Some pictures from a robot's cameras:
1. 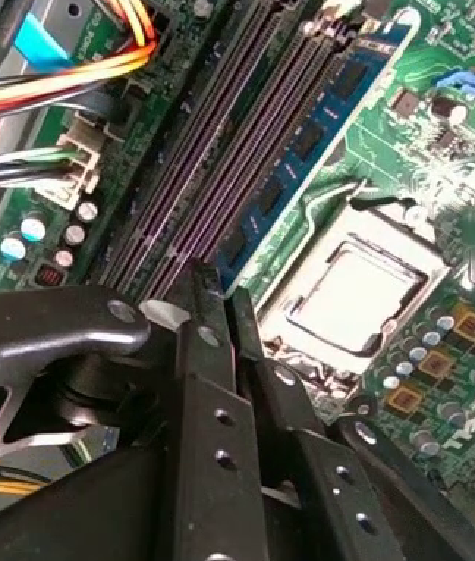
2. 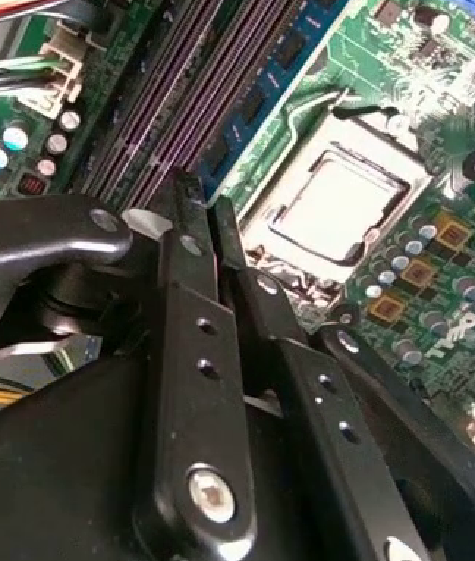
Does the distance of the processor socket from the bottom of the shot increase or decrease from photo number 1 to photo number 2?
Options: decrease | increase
increase
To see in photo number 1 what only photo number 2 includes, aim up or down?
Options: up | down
down
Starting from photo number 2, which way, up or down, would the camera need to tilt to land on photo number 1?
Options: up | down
up
